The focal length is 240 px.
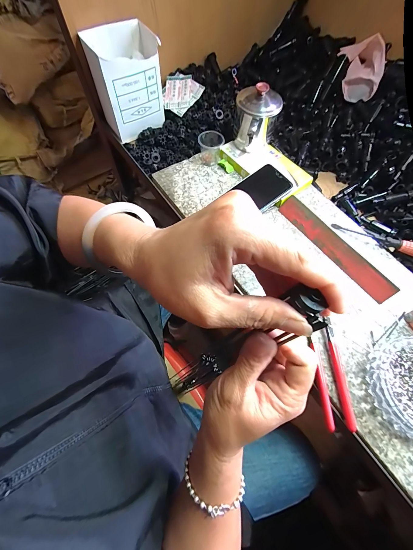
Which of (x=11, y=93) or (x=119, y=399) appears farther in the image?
(x=11, y=93)

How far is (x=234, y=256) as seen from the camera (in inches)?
4.52

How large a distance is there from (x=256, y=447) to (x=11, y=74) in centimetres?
114.5

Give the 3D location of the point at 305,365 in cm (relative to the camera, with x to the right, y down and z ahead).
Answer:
(7.0, 6.4, 16.7)

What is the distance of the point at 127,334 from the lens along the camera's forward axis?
1.117 ft

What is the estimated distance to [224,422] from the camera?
0.574ft

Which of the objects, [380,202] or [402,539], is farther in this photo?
[402,539]

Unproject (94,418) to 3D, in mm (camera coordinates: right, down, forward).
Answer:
(-106, 136, 226)

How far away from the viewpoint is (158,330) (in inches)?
18.97

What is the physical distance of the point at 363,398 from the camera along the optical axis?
12.71 inches

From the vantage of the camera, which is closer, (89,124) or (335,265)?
(335,265)

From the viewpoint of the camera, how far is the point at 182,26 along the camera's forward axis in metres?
0.565

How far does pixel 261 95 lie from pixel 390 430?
0.548 m

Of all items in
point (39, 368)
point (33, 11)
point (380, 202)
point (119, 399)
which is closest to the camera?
point (39, 368)

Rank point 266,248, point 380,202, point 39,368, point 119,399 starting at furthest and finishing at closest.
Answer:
point 380,202 → point 119,399 → point 39,368 → point 266,248

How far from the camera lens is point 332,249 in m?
0.406

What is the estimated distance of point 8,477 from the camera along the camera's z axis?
150mm

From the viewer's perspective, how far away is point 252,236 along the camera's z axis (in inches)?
4.34

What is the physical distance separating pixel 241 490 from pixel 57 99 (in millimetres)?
1137

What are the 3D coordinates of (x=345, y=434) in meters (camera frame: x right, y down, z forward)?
(0.506, 0.582, 0.865)

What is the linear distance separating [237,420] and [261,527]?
1091 mm

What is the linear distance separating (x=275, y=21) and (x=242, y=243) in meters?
0.873

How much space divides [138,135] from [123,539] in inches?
25.40
